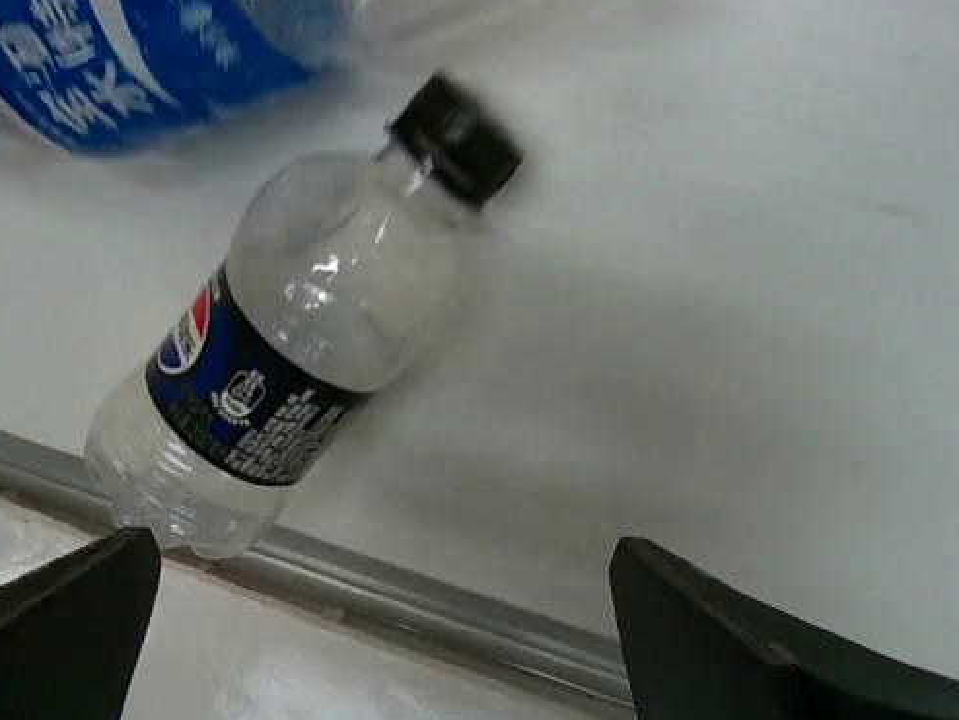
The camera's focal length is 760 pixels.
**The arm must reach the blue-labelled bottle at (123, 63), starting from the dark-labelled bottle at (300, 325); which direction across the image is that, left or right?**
left

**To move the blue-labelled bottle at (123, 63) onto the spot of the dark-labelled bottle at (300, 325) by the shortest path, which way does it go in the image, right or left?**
right

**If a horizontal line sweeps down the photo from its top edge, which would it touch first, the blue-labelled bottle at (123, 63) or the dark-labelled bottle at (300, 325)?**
the blue-labelled bottle

